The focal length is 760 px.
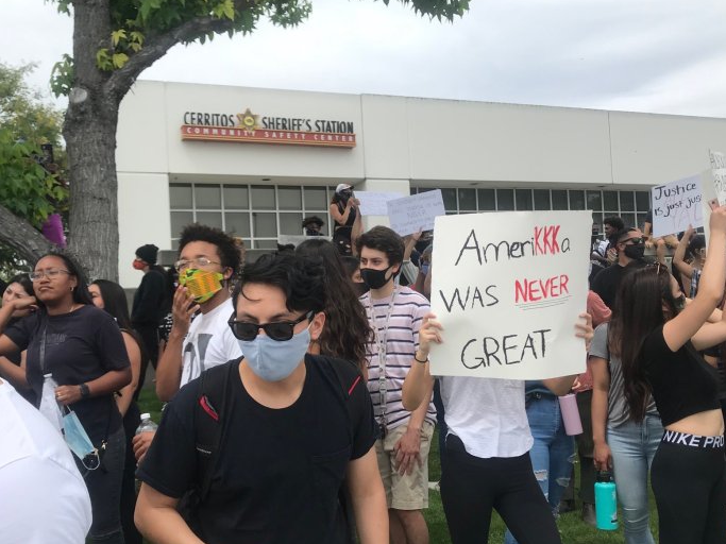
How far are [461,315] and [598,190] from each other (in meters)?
24.3

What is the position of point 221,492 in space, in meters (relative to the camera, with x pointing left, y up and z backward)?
(0.40, -0.63, -2.13)

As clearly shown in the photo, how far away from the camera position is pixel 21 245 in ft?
21.8

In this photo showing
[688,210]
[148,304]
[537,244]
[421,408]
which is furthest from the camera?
[148,304]

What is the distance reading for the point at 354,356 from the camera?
159 inches

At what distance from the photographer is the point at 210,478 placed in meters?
2.12

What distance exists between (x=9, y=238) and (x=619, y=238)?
5715mm

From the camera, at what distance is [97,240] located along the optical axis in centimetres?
676

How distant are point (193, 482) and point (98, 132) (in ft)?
17.5

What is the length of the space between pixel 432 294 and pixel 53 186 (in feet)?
17.8

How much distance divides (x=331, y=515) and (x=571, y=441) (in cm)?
321

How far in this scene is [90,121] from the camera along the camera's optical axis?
6.79 metres

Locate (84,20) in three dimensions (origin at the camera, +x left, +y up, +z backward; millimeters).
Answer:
(2516, 2267, -6929)

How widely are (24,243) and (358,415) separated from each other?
17.2 feet

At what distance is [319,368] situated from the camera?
7.90 feet

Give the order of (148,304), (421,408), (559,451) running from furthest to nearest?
(148,304) > (559,451) > (421,408)

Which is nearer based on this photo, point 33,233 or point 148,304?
point 33,233

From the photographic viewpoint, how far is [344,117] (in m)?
21.8

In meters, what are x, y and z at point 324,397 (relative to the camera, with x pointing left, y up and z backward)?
(0.12, -0.39, -2.31)

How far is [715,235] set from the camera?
3382mm

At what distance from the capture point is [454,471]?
11.1 ft

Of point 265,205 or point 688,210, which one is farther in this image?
point 265,205

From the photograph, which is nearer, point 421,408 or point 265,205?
point 421,408
